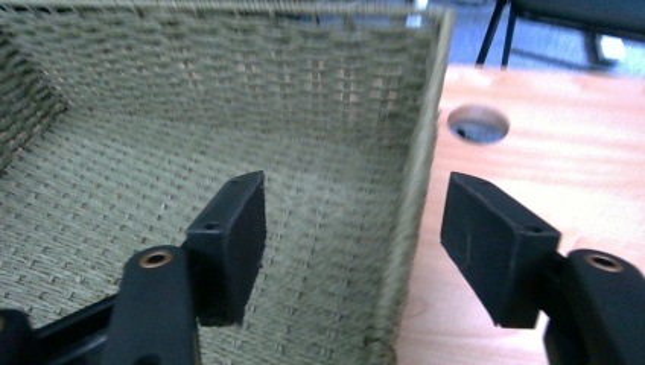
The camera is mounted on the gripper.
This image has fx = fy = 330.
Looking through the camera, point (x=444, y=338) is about 0.186m away.
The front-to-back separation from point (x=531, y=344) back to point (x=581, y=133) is 0.085m.
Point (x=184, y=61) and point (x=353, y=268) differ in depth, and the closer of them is point (x=353, y=268).
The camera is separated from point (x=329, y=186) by 0.260m.
